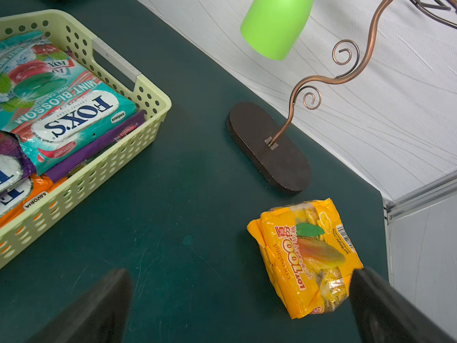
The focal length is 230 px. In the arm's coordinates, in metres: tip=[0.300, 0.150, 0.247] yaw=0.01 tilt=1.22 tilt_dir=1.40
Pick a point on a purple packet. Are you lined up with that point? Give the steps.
Purple packet: at (77, 160)
Spot straight below the gripper: (142, 332)
Offset right in the image ≈ -0.125 m
Offset up in the image ≈ 0.150 m
Image right, in the arm's axes = (cos(yaw), sin(yaw)) = (cos(0.01), sin(0.01)) = (1.000, 0.010)
Image up, in the arm's axes = (-sin(yaw), cos(yaw)) = (-0.010, 1.000)
Move = offset right · image right + offset up · image up = -0.125 · (1.000, 0.010) + 0.150 · (-0.010, 1.000) = (-0.127, 0.149) m
Target = tip + move = (0.300, 0.150) + (-0.127, 0.149) = (0.173, 0.299) m
Distance to move = √((-0.127)² + 0.149²) = 0.196 m
Lined up (within 0.02 m)? 0.196 ≥ 0.02, so no
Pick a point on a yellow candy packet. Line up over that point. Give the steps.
Yellow candy packet: at (299, 233)
Spot straight below the gripper: (142, 332)
Offset right in the image ≈ 0.197 m
Offset up in the image ≈ 0.122 m
Image right, in the arm's axes = (cos(yaw), sin(yaw)) = (cos(0.01), sin(0.01)) = (1.000, 0.010)
Image up, in the arm's axes = (-sin(yaw), cos(yaw)) = (-0.010, 1.000)
Move = offset right · image right + offset up · image up = 0.197 · (1.000, 0.010) + 0.122 · (-0.010, 1.000) = (0.196, 0.124) m
Target = tip + move = (0.300, 0.150) + (0.196, 0.124) = (0.496, 0.274) m
Distance to move = √(0.196² + 0.124²) = 0.232 m
Lined up before moving (within 0.02 m)? 0.232 ≥ 0.02, so no
